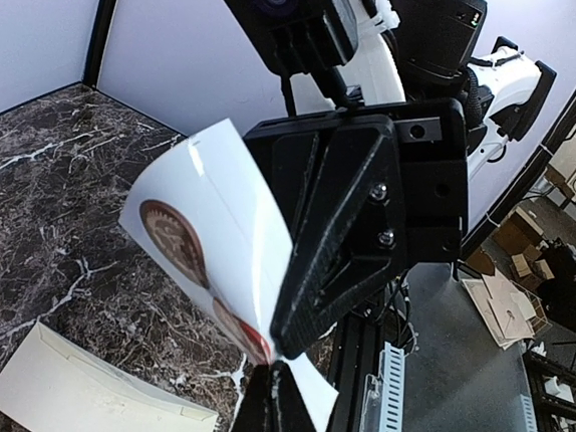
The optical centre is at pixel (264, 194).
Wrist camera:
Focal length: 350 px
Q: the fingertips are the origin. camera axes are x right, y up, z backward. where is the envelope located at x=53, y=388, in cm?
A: (-21.0, -13.6, -16.5)
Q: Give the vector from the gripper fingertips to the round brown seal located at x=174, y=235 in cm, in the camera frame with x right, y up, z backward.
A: (-2.5, 4.4, 0.9)
